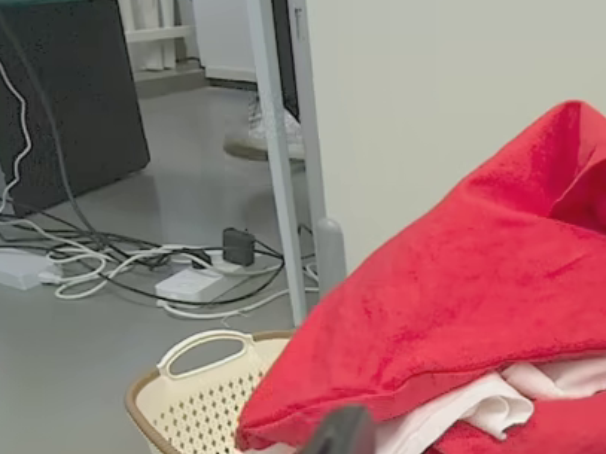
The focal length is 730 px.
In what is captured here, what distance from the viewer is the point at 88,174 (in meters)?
2.302

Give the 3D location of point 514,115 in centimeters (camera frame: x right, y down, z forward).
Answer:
(24.2, -13.5, 86.4)

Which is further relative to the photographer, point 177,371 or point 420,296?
point 177,371

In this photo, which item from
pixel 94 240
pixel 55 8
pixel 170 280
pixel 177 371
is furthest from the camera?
pixel 55 8

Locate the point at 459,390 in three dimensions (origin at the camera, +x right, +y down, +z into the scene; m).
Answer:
(0.055, 0.059, 0.264)

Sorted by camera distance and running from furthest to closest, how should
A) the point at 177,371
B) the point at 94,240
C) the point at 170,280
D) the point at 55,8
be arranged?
1. the point at 55,8
2. the point at 94,240
3. the point at 170,280
4. the point at 177,371

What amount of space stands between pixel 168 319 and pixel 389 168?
2.066 feet

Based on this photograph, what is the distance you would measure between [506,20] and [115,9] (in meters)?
1.725

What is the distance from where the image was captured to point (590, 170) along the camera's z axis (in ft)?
0.993

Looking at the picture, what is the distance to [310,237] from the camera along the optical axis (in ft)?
4.954

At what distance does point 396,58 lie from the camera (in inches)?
37.24

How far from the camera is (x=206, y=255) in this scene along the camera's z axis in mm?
1678

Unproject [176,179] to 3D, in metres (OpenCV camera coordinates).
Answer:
(-0.352, -0.128, 2.421)

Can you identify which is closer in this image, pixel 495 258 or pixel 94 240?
pixel 495 258

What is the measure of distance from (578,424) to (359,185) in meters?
0.805

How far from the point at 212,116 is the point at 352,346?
3054 millimetres

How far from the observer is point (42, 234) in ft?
6.409

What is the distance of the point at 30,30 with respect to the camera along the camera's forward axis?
6.953ft

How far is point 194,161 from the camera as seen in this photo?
262.9 centimetres

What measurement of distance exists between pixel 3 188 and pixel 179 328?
2.756 feet

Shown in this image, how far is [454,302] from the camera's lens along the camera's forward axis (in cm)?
28.9

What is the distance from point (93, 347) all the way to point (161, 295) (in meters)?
0.165

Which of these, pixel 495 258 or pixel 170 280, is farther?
pixel 170 280
